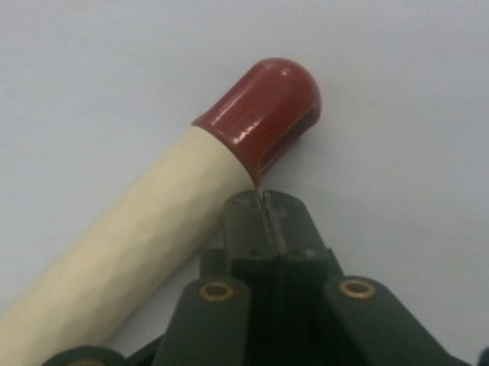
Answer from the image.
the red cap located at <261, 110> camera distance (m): 0.11
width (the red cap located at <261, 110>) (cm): 3
